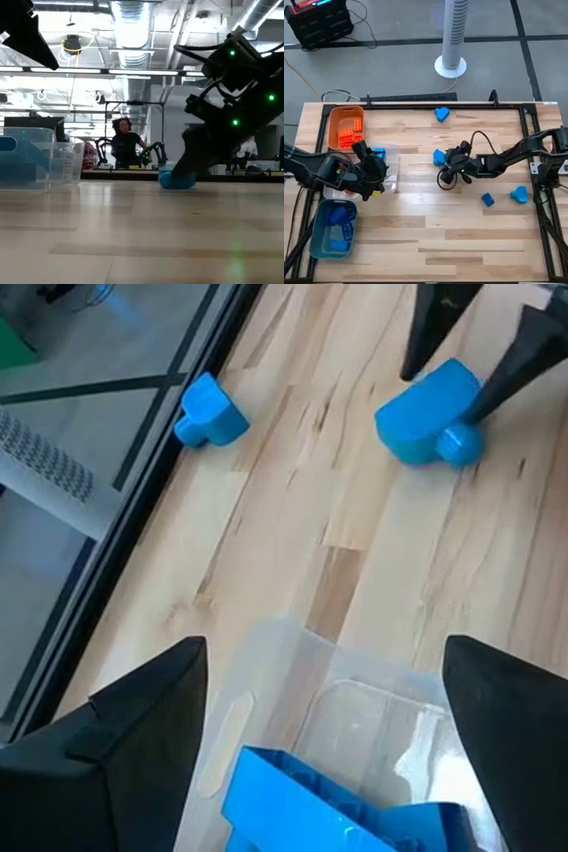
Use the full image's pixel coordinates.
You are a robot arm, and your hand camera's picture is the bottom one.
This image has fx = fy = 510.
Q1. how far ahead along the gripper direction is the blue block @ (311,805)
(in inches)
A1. Approx. 3 in

